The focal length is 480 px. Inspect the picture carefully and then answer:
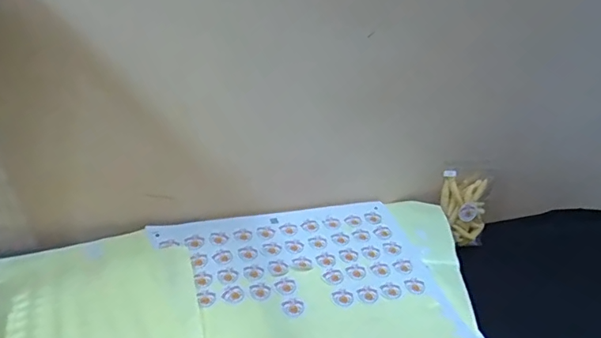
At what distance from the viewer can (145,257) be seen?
0.55m

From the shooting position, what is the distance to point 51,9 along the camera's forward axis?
42.3 centimetres

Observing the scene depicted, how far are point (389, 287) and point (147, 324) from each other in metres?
0.27

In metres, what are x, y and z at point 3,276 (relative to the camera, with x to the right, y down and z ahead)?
(-0.320, 0.115, 0.517)

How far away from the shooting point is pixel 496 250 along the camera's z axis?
0.83 meters

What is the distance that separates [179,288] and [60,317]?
0.389 ft

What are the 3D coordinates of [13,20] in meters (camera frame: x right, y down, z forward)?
(-0.252, -0.131, 0.422)

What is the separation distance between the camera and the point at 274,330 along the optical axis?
1.632 ft

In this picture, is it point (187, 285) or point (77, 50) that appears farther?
point (187, 285)

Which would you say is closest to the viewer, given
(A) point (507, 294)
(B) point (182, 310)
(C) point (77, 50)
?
(C) point (77, 50)

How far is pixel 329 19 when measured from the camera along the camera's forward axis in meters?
0.47

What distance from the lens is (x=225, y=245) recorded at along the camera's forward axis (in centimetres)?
58.8

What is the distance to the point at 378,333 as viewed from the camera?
50.5 centimetres

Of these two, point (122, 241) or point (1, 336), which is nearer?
point (1, 336)

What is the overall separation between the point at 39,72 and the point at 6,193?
0.16 meters

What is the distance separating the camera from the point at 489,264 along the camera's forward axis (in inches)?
33.17

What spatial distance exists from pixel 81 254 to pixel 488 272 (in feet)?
2.17

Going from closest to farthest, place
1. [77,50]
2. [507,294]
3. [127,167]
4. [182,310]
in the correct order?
[77,50], [182,310], [127,167], [507,294]

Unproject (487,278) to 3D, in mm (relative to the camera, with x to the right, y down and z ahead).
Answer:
(332, 195, 853)

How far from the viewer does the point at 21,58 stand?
0.44 metres

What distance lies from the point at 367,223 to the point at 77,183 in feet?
1.20

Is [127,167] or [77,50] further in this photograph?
[127,167]
